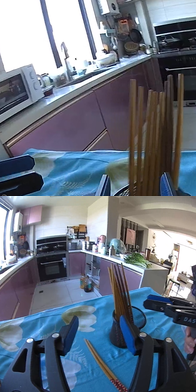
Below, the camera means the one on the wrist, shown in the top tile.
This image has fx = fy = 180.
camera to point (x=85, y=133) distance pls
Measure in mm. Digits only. 1134
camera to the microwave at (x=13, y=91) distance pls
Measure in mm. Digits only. 974
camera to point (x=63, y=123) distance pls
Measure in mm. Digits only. 989
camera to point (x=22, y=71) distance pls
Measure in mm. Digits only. 1008
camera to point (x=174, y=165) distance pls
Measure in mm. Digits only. 158
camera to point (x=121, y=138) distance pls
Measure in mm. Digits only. 1494
